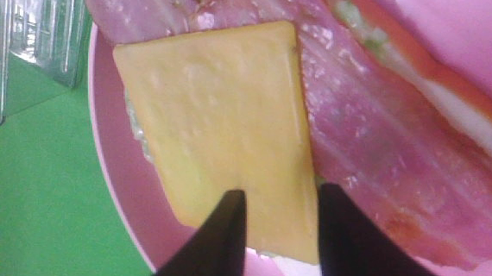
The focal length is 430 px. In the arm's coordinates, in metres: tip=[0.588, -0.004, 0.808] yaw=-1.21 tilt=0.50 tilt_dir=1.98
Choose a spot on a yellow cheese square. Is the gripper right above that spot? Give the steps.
Yellow cheese square: pixel (217, 94)
Spot straight below the gripper: (315, 172)
Offset right in the image ≈ -0.041 m
Offset up in the image ≈ 0.020 m
Image right, in the arm's axes = (cos(yaw), sin(yaw)) = (cos(-1.21), sin(-1.21)) = (0.353, -0.936)
Image up, in the arm's axes = (-sin(yaw), cos(yaw)) = (0.936, 0.353)
Move = offset right × image right + offset up × image up = -0.041 × (0.353, -0.936) + 0.020 × (0.936, 0.353) = (0.004, 0.045) m
Target = tip + move = (0.588, -0.004) + (0.004, 0.045) = (0.592, 0.041) m
Length of the move = √(0.004² + 0.045²) = 0.045 m
Lined up (within 0.02 m)? 0.045 ≥ 0.02, so no
